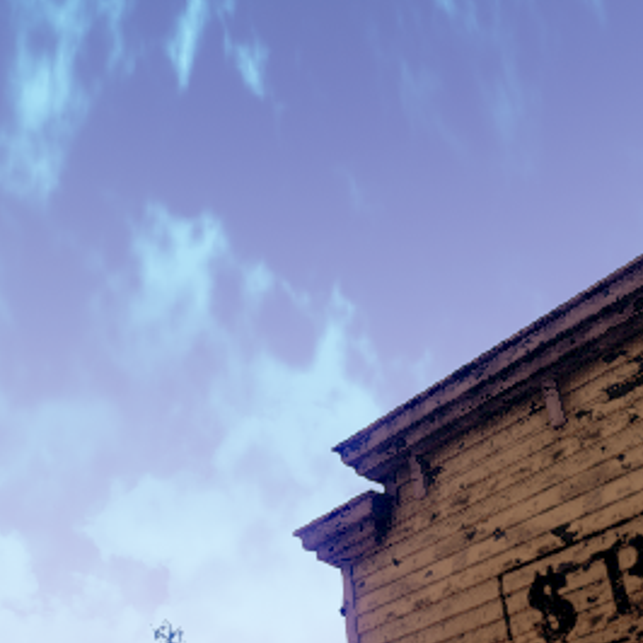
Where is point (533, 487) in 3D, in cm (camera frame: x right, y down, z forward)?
(209, 164, 731)

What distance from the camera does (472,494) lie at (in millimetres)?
7901

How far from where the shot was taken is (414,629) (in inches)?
307

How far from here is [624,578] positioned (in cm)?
612

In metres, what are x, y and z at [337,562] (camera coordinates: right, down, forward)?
(0.19, 2.87, 9.04)

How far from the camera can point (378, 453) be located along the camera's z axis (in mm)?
9027

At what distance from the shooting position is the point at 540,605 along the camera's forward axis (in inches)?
264

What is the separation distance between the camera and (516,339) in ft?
25.5

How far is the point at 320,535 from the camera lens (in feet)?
29.9

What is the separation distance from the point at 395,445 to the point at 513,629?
2682 mm

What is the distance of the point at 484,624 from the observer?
7109mm

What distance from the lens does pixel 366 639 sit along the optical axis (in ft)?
27.3

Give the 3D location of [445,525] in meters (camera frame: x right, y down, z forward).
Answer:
(1.33, 2.20, 8.03)
